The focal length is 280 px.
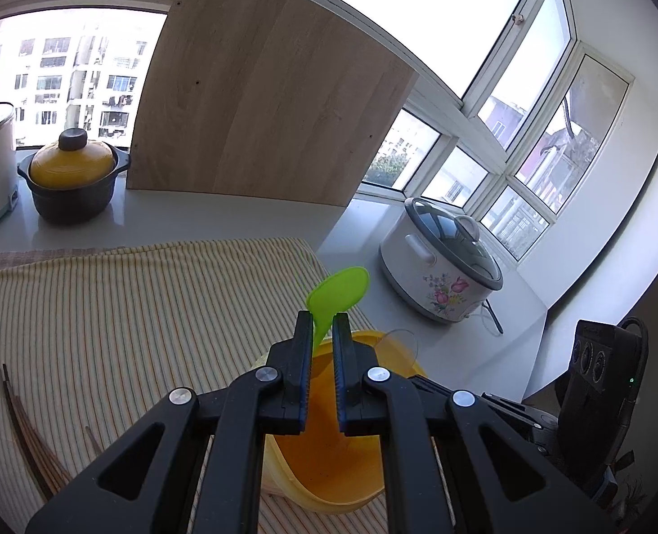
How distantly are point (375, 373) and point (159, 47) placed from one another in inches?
18.49

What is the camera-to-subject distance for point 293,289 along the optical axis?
41.3cm

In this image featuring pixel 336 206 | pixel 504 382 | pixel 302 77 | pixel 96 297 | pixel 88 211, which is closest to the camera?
pixel 96 297

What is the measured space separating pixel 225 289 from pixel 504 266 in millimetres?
1464

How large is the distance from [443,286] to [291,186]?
384 mm

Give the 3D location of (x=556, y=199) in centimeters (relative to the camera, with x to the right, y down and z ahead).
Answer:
(146.3, -40.3, 127.9)

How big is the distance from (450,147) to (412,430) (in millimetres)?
1101

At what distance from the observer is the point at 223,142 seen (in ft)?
1.42

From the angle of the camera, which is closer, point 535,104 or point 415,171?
point 415,171

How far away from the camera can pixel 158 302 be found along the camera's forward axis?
0.922 feet

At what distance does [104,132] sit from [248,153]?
30.9 cm

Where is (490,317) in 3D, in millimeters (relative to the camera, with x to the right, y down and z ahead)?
(490, 159, 725)

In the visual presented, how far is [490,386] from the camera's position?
18.89 inches

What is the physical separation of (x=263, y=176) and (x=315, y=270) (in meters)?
0.23

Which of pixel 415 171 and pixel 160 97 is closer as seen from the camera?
pixel 160 97

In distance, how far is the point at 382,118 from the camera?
1.926 feet

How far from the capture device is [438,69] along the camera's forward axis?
0.68 metres

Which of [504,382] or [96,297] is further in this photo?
[504,382]

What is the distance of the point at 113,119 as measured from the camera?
13.63 inches

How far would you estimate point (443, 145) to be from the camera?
92.8cm

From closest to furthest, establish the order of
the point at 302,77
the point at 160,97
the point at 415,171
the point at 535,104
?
the point at 160,97 → the point at 302,77 → the point at 415,171 → the point at 535,104

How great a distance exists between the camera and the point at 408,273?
0.49 meters

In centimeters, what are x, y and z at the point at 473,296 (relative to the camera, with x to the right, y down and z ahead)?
(27.2, 5.8, 46.8)
